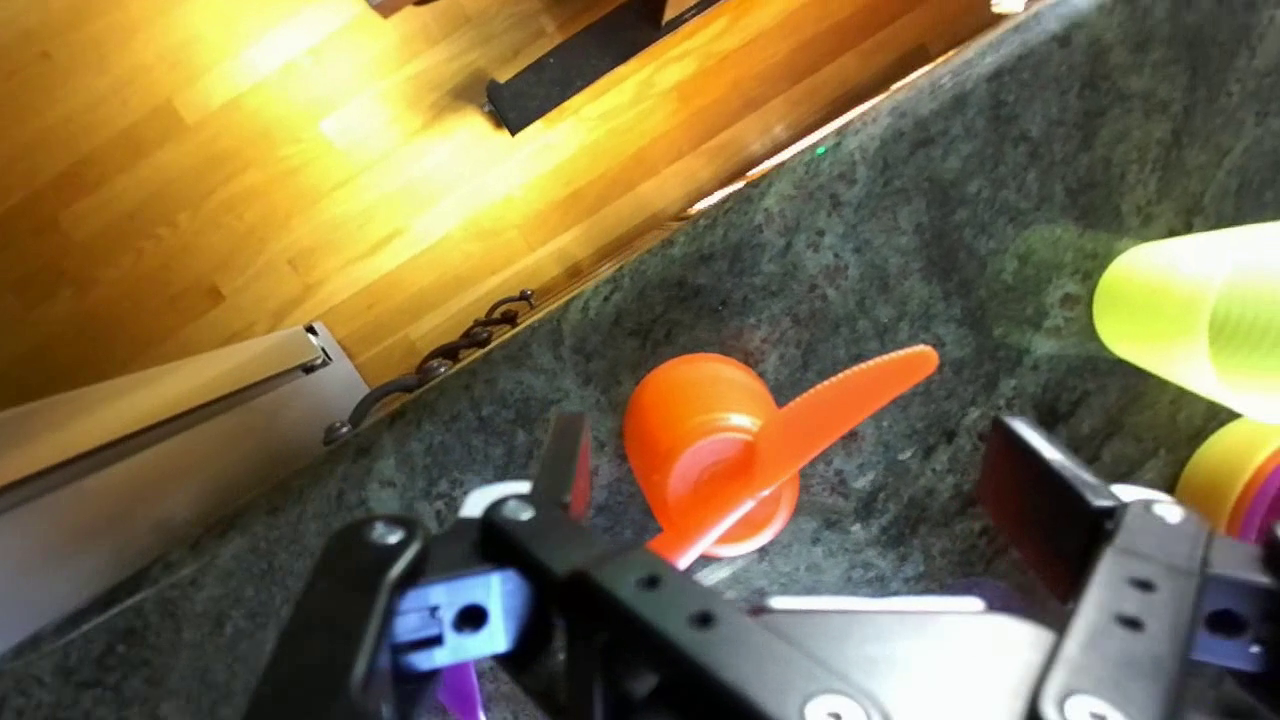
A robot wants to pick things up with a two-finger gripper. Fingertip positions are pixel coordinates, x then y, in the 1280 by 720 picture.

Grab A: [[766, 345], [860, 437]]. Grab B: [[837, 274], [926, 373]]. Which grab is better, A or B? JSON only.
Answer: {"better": "A", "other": "off_balance"}

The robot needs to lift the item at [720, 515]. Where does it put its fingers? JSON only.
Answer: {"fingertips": [[686, 343], [850, 463]]}

